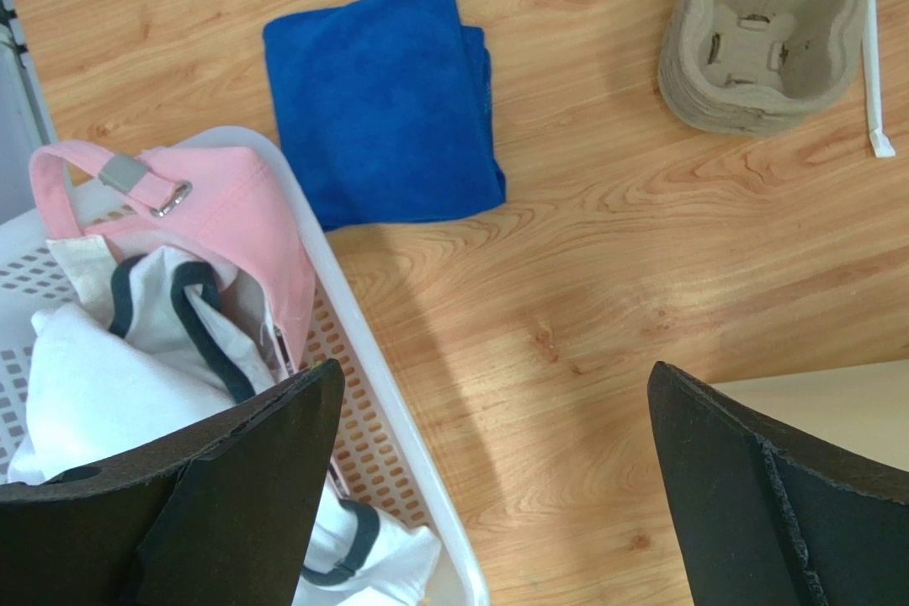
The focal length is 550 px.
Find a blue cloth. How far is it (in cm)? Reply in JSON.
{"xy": [375, 61], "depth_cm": 39.6}
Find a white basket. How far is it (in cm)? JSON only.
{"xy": [8, 283], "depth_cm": 35.4}
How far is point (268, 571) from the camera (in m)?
0.101
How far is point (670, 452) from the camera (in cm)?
12.9
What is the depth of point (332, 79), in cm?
39.8
